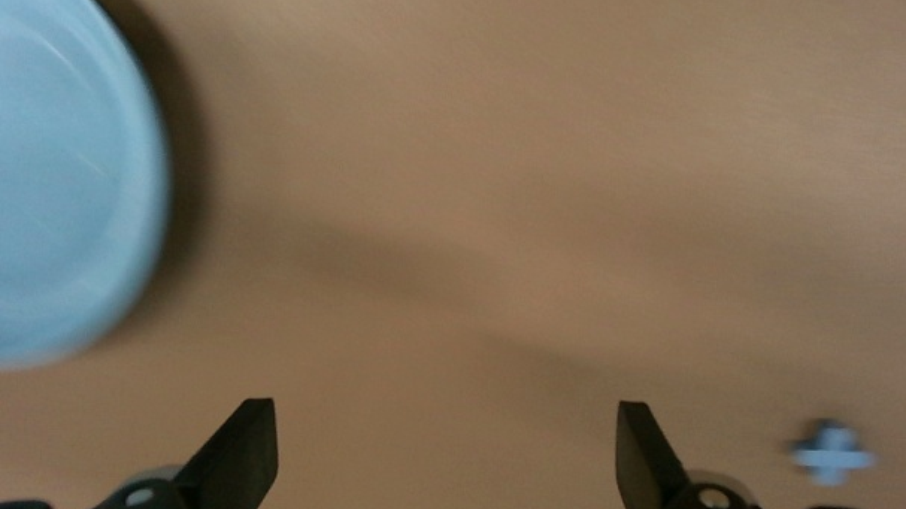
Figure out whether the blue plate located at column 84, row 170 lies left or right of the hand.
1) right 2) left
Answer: 2)
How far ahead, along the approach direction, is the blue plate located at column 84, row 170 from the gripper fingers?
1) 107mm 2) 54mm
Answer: 1)
